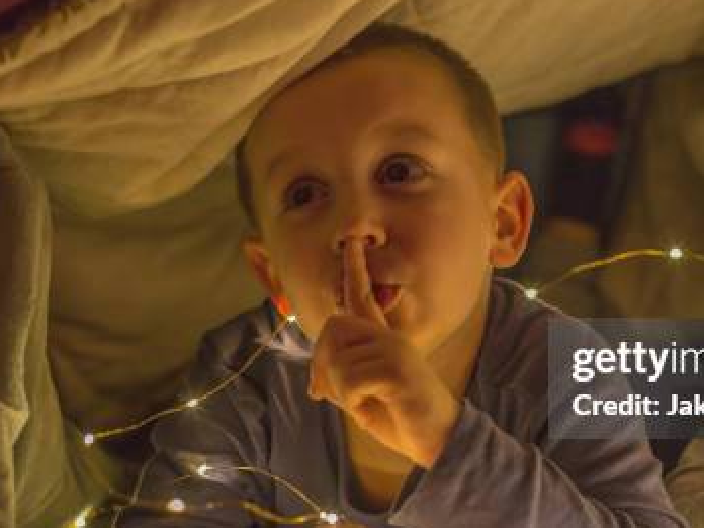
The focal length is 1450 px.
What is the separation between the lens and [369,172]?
0.96 meters

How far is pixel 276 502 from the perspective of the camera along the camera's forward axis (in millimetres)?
1040

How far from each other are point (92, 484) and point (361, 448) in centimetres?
26

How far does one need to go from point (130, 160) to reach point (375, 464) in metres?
0.28

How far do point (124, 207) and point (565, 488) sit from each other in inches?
16.6

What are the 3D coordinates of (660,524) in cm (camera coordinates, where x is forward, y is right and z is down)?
(95, 20, 17)

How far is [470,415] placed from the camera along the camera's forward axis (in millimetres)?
885

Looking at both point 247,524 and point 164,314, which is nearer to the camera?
point 247,524

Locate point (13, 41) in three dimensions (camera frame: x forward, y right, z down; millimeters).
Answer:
(855, -196, -129)

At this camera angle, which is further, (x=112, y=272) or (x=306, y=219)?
(x=112, y=272)

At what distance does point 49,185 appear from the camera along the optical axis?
3.56 ft

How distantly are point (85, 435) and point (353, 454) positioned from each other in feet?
0.86

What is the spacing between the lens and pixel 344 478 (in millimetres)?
1024

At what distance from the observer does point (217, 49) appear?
0.94m

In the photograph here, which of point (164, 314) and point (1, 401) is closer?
point (1, 401)

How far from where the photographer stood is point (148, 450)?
125 cm

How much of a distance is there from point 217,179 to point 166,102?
210mm

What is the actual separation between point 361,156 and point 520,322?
189 mm

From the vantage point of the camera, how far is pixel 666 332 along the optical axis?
1211mm

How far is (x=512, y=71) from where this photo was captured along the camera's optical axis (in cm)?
121

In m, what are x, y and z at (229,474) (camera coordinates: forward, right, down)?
(1.04, -0.09, 0.15)
